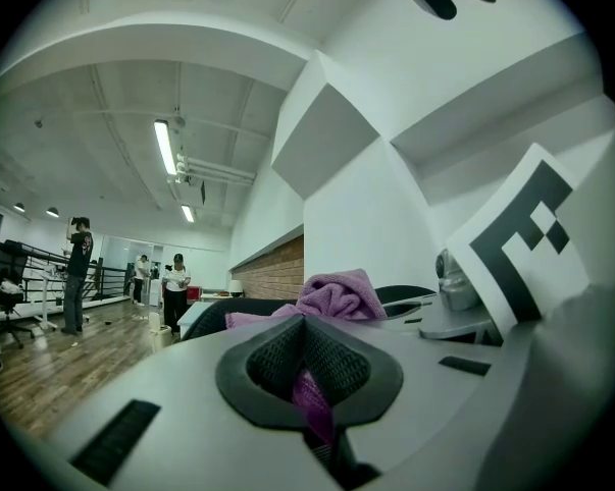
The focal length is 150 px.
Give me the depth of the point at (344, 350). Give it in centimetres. 6.7 cm
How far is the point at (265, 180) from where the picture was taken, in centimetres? 166.5 cm
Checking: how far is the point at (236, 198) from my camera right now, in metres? 3.282 m
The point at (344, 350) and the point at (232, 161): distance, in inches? 117.6 in
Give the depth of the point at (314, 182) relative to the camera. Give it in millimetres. 570 mm
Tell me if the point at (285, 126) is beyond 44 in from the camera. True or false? False
